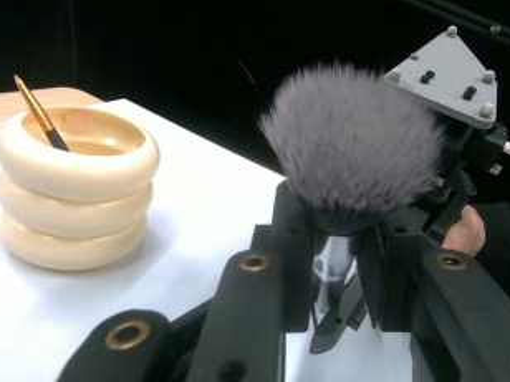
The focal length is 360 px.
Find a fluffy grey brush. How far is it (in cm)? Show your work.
Position in the image: (353, 134)
Edges: (285, 175), (417, 102)
Size in the image = sqrt((417 - 285)^2 + (175 - 102)^2) = 151 px
Actual size ≈ 3.5 cm
Depth = focal length * actual size / size in the image = 360 * 3.5 / 151 = 8.3 cm
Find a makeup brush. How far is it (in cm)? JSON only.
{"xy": [35, 108], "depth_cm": 25.1}
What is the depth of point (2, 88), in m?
1.172
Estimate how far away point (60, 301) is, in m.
0.246
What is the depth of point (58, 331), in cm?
22.9
